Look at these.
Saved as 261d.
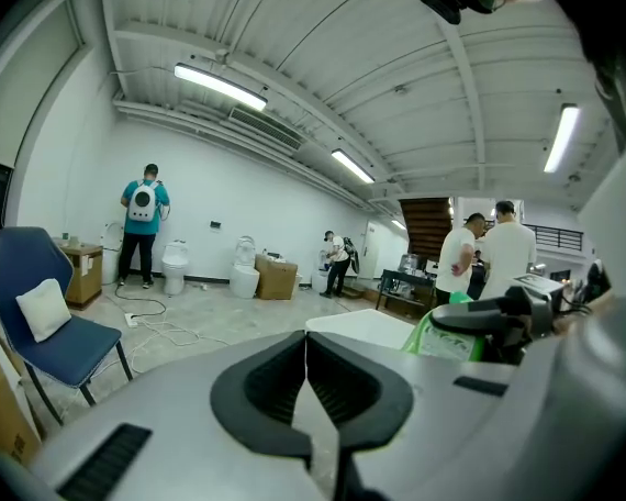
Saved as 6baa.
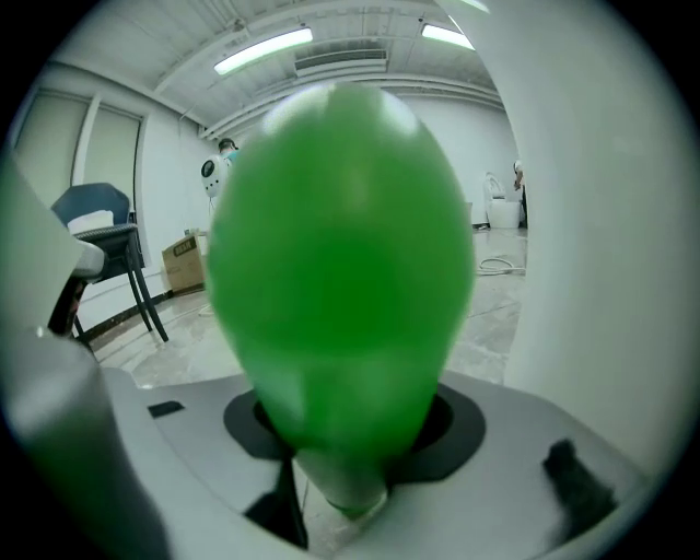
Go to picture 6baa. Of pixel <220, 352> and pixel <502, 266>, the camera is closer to pixel <220, 352>.
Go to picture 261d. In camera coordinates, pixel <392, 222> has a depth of 658 cm.
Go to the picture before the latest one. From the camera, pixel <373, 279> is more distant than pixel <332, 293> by 238 cm.
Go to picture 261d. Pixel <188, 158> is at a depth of 223 cm.
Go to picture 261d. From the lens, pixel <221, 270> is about 290 cm away.
